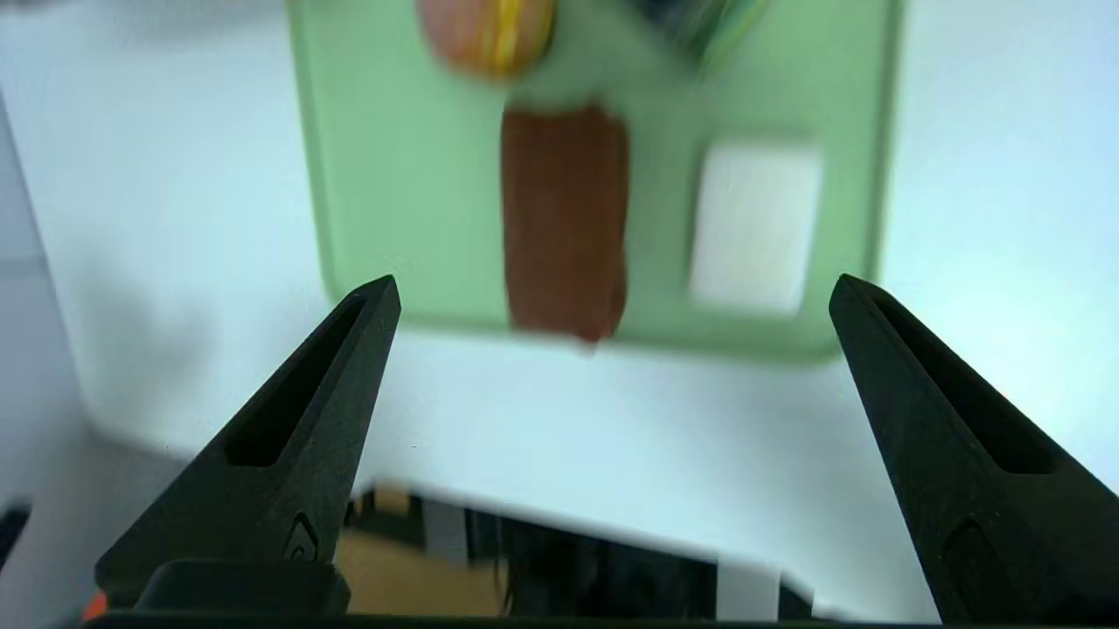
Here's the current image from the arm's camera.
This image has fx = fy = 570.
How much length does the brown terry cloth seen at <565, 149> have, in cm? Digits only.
11.9
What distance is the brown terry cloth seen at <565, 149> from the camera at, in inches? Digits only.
11.5
